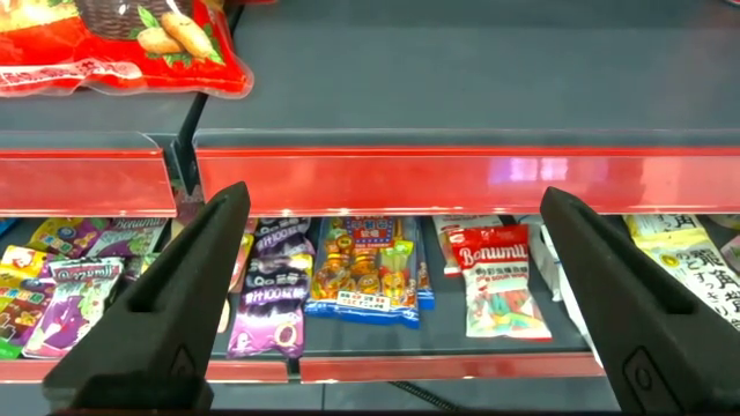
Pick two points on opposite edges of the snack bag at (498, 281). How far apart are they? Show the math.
Physical span ≈ 16.5 cm
Endpoints: (490, 228), (508, 335)
Span in the image = √((508 - 490)² + (335 - 228)²) = 109 px
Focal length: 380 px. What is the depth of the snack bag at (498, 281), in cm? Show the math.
Depth = focal length · physical span / span in the image = 380 · 16.5 / 109 = 57.5 cm
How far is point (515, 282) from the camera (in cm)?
55.5
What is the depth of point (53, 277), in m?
0.556
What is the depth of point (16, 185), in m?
0.204
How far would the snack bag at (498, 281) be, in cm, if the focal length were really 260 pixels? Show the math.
Depth = focal length · physical span / span in the image = 260 · 16.5 / 109 = 39.4 cm
